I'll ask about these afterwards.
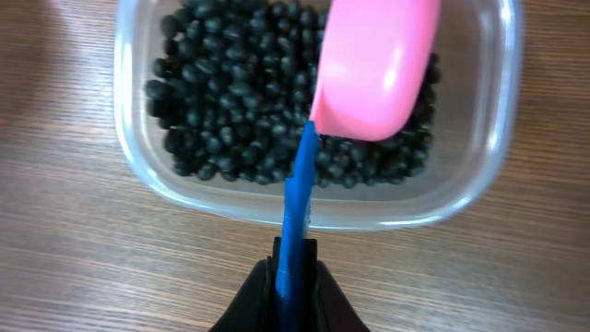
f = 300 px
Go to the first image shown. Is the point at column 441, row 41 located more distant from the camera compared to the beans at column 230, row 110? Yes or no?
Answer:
Yes
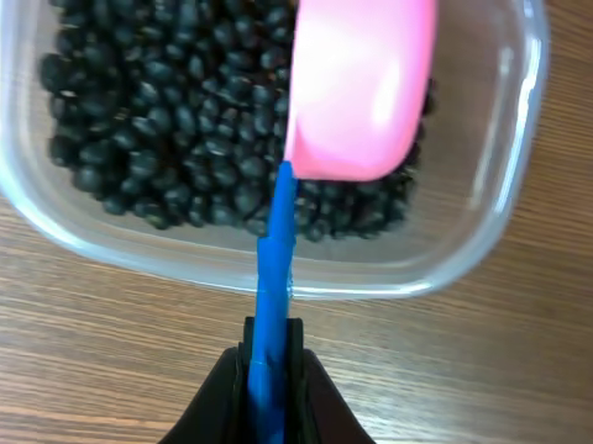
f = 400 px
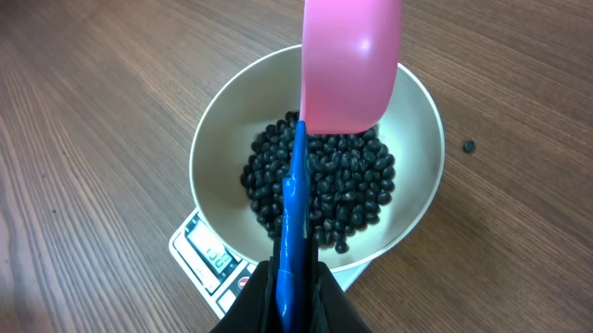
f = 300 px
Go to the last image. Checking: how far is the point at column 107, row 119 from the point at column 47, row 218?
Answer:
The point at column 47, row 218 lies at a distance from the point at column 107, row 119 of about 14.2 cm.
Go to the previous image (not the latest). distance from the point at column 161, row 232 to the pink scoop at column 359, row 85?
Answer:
The direct distance between the point at column 161, row 232 and the pink scoop at column 359, row 85 works out to 7.7 cm.
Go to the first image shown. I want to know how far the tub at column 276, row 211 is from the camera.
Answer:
The depth of the tub at column 276, row 211 is 12.7 cm.
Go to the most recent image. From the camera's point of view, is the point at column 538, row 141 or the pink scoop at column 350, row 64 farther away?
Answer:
Given the pink scoop at column 350, row 64 and the point at column 538, row 141, the farther one from the lens is the point at column 538, row 141.
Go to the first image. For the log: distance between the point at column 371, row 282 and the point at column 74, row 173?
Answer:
The distance of the point at column 371, row 282 from the point at column 74, row 173 is about 21.7 cm.
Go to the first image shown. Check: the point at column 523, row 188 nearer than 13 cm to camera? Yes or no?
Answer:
No
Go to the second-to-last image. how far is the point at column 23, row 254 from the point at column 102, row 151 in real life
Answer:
Between the point at column 102, row 151 and the point at column 23, row 254, the distance is 8.7 cm.
